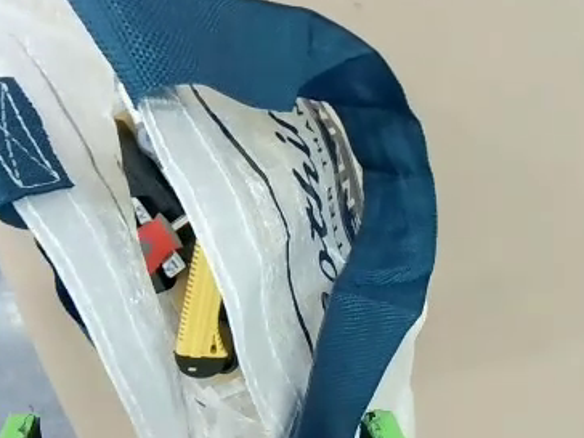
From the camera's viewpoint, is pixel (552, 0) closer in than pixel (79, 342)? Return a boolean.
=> true
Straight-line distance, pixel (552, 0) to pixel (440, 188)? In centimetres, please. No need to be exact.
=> ~17 cm
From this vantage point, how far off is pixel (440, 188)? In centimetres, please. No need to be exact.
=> Its depth is about 42 cm.
